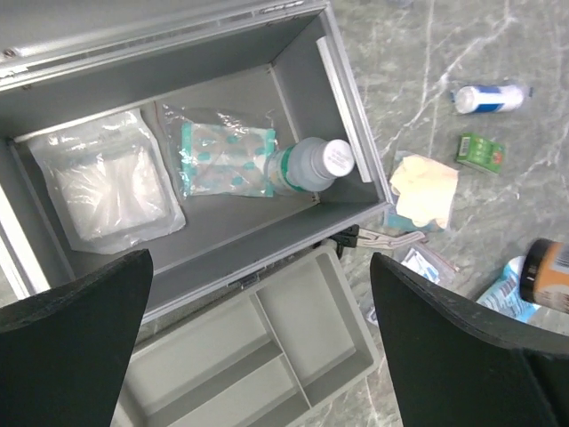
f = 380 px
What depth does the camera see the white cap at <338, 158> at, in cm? approximately 29.4 centimeters
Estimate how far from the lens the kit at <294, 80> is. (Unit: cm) approximately 35.3 centimeters
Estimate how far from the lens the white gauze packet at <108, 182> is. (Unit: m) approximately 0.314 meters
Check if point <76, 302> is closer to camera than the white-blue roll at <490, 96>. yes
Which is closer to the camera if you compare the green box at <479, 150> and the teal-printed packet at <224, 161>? the teal-printed packet
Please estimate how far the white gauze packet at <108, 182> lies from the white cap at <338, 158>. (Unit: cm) approximately 18.9 centimeters
